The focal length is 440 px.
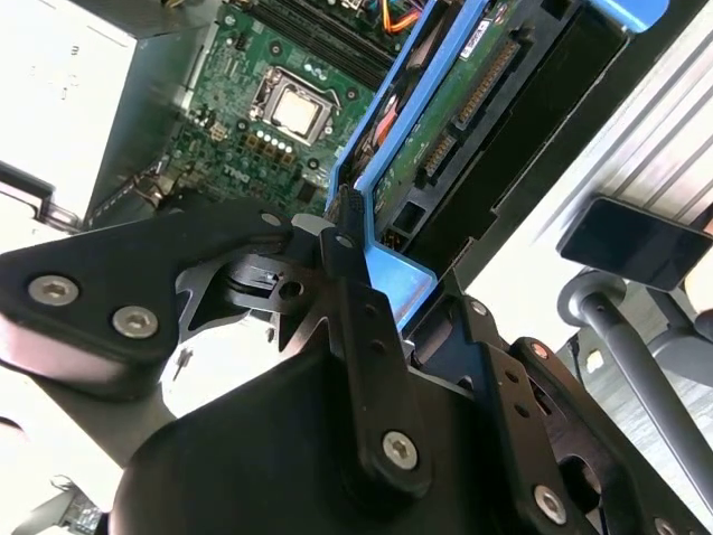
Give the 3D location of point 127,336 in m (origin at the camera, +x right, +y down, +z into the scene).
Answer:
(-0.034, 0.010, 0.065)

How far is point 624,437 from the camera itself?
9.7 cm

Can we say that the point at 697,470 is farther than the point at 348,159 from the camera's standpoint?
Yes

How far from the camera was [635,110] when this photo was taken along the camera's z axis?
42.0cm

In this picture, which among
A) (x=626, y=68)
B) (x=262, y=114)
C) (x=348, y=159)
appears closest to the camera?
(x=348, y=159)

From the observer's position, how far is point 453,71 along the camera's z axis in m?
0.130

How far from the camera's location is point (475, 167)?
0.125 metres

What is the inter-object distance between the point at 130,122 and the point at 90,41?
6.1 centimetres

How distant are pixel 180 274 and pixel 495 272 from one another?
47.2 cm

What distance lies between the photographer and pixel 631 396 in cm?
180.6

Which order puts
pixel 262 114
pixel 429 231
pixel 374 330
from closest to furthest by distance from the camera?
pixel 374 330, pixel 429 231, pixel 262 114

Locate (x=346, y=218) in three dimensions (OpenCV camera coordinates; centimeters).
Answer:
(-0.3, -1.5, 13.4)

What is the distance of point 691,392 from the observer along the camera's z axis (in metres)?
1.824

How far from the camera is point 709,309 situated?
2.006ft

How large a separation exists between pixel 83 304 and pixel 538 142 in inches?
4.42

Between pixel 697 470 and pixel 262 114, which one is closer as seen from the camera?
pixel 262 114

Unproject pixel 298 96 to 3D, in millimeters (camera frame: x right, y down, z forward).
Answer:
(-52, -153, 394)

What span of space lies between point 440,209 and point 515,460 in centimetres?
7.6

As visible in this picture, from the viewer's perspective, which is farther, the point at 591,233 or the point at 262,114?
the point at 591,233

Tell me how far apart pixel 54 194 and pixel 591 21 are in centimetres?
32.3

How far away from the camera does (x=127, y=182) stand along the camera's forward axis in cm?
36.6

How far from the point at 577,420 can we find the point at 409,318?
5.5cm

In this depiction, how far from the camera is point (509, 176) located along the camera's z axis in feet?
0.409
